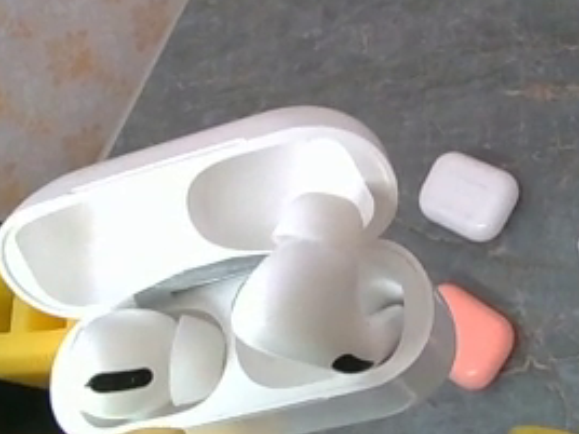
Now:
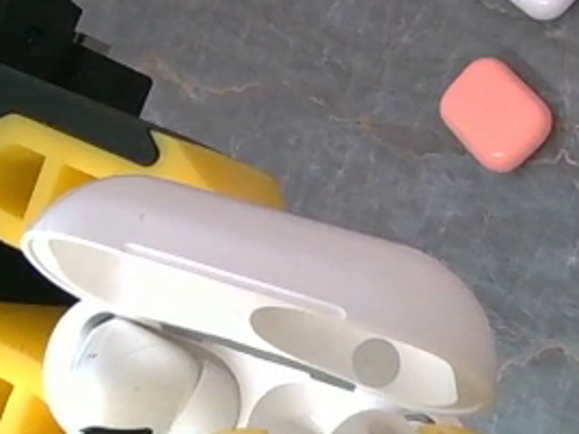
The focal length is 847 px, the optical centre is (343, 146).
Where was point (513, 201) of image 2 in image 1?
[495, 416]
